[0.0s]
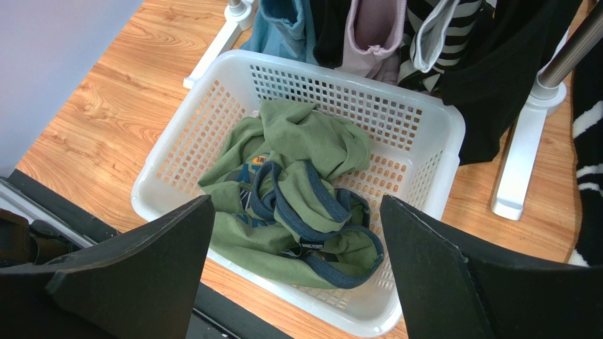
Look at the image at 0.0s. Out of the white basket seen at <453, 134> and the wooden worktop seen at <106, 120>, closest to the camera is the white basket.
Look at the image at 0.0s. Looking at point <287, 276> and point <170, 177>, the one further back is point <170, 177>.
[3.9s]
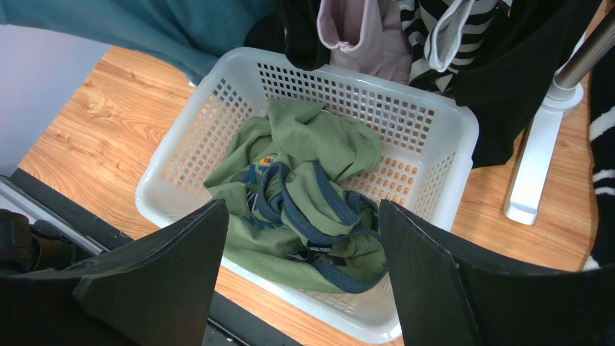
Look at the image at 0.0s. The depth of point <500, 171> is 40 centimetres.
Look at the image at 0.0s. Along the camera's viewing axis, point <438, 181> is 31 centimetres out.
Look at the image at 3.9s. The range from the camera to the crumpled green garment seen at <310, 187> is 36 centimetres.
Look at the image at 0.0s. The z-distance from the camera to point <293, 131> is 35 centimetres.
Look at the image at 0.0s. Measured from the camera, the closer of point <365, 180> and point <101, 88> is point <365, 180>.
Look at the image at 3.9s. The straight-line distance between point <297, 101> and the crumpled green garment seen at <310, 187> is 13 centimetres.
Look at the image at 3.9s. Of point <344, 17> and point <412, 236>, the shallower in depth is point <412, 236>.
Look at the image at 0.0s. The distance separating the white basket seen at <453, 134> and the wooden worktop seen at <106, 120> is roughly 61 centimetres.
